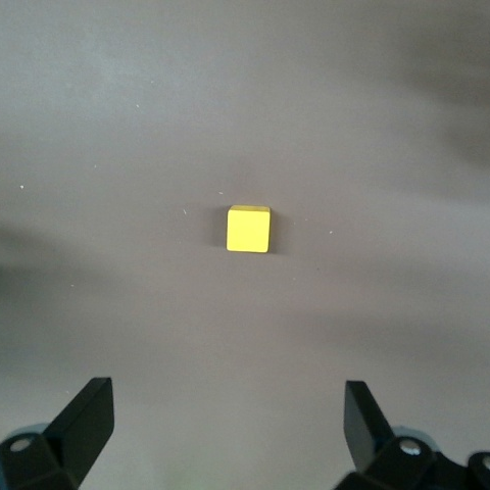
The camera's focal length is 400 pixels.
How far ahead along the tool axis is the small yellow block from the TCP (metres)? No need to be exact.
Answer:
I'd say 0.32 meters.
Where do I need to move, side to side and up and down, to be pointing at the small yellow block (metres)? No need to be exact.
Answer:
Adjust 0.00 meters right and 0.05 meters up.
